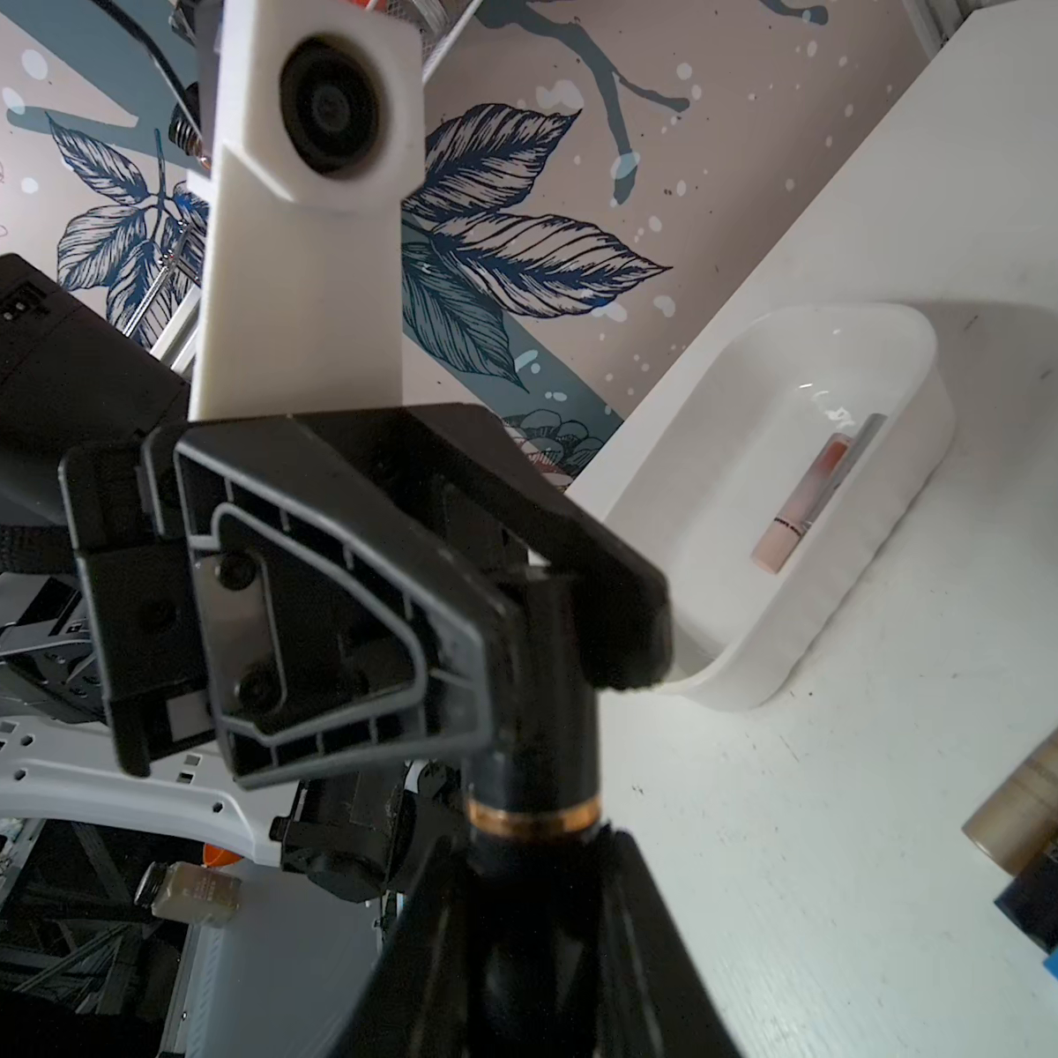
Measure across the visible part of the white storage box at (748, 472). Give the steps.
Real span ≈ 16.1 cm
Opposite edges: (673, 419), (870, 558)
Span in pixels = √((870 - 673)² + (558 - 419)²) = 241 px
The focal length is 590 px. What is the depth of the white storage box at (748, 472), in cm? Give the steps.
Distance from the camera = focal length × real span / span in pixels = 590 × 16.1 / 241 = 39.4 cm
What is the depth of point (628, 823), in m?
0.374
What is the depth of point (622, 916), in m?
0.074
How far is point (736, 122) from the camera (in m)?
0.572
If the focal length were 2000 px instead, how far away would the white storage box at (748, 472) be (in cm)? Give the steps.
Distance from the camera = focal length × real span / span in pixels = 2000 × 16.1 / 241 = 133.6 cm
